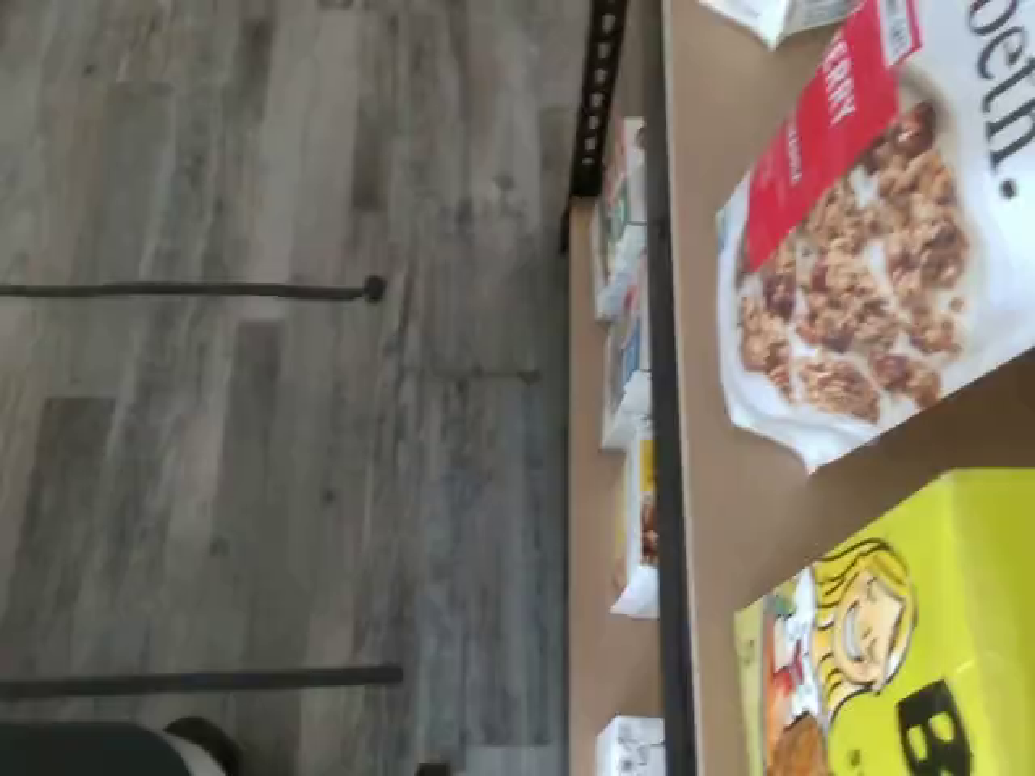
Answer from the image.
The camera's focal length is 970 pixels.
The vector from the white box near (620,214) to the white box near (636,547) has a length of 33.4 cm.
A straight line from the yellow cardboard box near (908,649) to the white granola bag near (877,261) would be 11.5 cm long.
